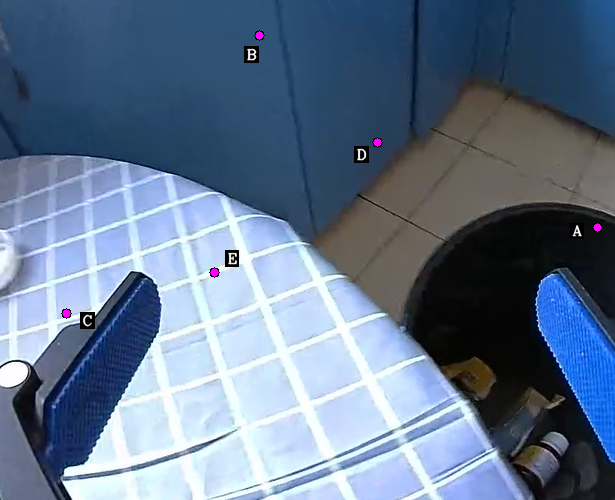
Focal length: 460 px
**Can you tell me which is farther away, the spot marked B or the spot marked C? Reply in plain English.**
The spot marked B is farther.

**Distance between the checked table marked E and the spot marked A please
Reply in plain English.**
About 27 centimeters apart.

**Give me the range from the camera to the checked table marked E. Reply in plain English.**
Maybe 22 centimeters.

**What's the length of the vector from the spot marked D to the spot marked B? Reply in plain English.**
45 centimeters

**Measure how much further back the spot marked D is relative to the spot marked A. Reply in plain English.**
That's about 65 centimeters.

